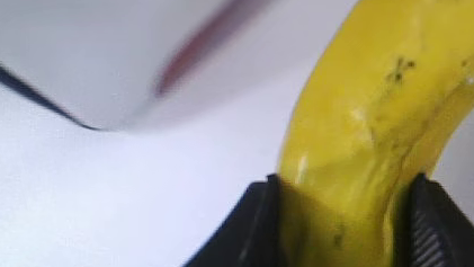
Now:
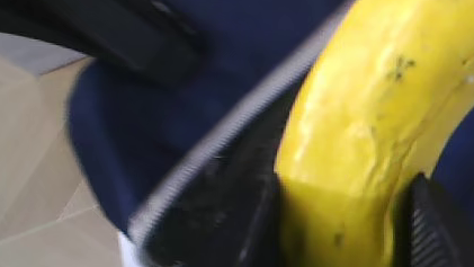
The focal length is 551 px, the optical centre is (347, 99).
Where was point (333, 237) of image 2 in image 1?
moved
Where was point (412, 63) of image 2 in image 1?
moved
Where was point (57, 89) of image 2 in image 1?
out of view
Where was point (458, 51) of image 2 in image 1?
moved
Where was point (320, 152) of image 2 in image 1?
moved
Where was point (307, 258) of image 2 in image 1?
moved
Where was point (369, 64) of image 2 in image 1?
moved
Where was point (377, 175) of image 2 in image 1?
moved
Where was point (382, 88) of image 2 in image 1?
moved
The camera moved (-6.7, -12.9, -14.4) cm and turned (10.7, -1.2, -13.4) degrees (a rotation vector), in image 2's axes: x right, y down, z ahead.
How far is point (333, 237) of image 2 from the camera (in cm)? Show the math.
Match in image 1: it moved, so can't triangulate
Depth ≈ 10.5 cm
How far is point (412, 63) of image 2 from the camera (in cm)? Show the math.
Match in image 1: it moved, so can't triangulate
Depth ≈ 10.1 cm
